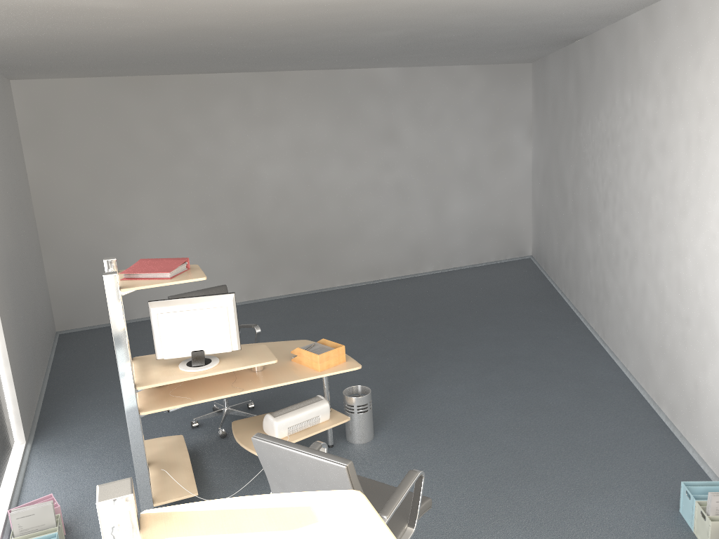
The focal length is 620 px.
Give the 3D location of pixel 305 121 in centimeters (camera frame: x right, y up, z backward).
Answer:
(-71, 196, -826)

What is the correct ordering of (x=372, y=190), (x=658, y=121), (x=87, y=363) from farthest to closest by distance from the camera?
(x=372, y=190) > (x=87, y=363) > (x=658, y=121)

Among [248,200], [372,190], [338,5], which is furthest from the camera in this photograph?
[372,190]

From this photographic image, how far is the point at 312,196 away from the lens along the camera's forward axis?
8496mm

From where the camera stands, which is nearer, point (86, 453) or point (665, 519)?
point (665, 519)

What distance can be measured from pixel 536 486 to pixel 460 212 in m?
5.96

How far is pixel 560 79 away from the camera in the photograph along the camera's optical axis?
755 cm

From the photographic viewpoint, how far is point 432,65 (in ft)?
28.4

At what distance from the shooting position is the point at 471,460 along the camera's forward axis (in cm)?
424

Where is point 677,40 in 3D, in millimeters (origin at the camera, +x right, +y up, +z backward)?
(2121, 1527, -4147)

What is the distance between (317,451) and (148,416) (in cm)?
326

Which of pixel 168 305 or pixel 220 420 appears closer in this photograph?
pixel 168 305

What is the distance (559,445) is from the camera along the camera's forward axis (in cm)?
436

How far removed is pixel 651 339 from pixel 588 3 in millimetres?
2551

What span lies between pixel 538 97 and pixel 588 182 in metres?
2.89

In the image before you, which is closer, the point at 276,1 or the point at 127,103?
the point at 276,1

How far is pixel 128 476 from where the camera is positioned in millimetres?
4319

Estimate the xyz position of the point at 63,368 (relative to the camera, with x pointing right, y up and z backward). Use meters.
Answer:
(-3.06, -1.03, -6.45)

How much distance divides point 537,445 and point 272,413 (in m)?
1.86

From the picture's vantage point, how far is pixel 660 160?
179 inches

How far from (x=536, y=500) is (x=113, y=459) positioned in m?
2.98

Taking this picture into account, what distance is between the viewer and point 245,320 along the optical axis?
25.2ft

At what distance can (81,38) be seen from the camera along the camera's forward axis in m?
4.42
